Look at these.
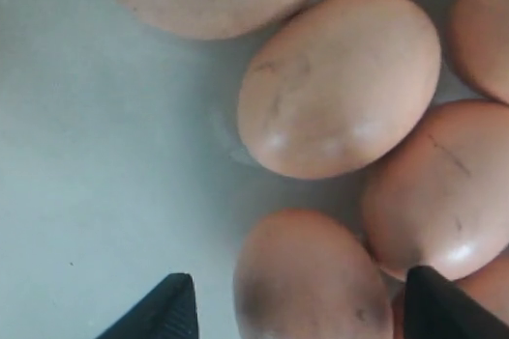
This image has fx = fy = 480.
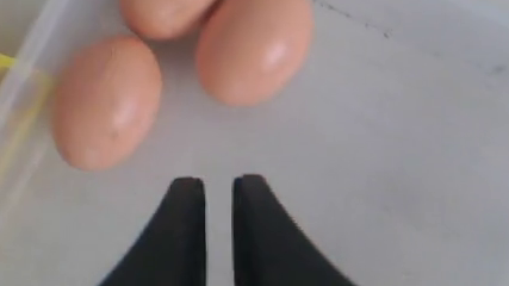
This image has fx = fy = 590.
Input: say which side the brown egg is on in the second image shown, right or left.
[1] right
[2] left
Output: [2] left
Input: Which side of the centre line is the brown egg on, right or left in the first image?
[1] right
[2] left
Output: [1] right
